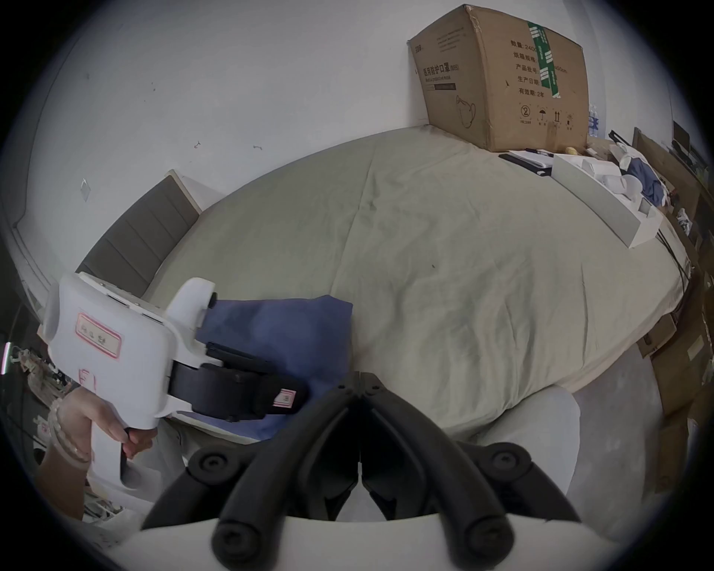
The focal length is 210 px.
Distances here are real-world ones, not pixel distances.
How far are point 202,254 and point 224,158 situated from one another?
773mm

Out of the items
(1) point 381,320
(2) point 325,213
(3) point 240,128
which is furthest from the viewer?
(3) point 240,128

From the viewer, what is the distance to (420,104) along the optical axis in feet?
2.614

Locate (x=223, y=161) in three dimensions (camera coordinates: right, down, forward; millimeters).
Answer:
(-771, -724, 929)

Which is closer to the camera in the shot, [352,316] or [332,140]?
[352,316]

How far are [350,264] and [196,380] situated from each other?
0.814 ft

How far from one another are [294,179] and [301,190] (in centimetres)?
17.1

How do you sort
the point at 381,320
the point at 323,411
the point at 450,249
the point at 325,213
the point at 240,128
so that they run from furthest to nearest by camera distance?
the point at 240,128, the point at 325,213, the point at 450,249, the point at 381,320, the point at 323,411

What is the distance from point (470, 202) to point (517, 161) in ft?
0.995

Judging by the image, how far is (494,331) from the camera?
18.9cm

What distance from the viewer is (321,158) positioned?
80.2 centimetres

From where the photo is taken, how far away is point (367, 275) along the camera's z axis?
0.290m

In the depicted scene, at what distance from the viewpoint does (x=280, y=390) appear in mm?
158

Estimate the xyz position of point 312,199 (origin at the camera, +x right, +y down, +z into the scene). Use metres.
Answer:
(-0.116, -0.225, 0.514)

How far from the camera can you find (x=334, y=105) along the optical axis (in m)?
0.796

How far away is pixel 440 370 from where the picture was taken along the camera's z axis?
0.186m

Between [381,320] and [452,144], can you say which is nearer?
[381,320]

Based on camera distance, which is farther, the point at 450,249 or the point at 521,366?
the point at 450,249

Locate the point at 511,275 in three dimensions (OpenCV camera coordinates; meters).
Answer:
(0.196, -0.014, 0.221)

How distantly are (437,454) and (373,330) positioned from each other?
0.621ft

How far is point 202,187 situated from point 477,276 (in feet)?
4.934

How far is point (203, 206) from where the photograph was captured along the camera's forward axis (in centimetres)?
110.7

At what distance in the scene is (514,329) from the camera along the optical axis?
7.18 inches
